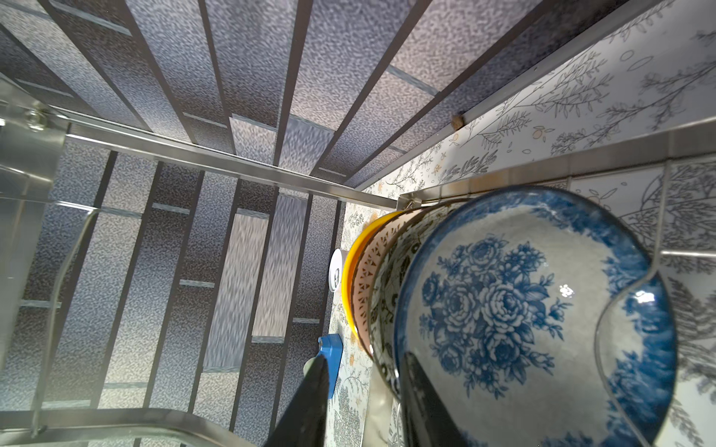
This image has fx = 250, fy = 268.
[request] Which half of the photo, right or left, would you crop off to get rid of the part of the blue-and-white floral bowl near (x=515, y=275)?
a: right
b: left
[reply] a
[request] Is less or more of the blue-and-white floral bowl near (x=515, y=275) found on the photo's right half than on its left half?
a: less
b: more
[reply] b
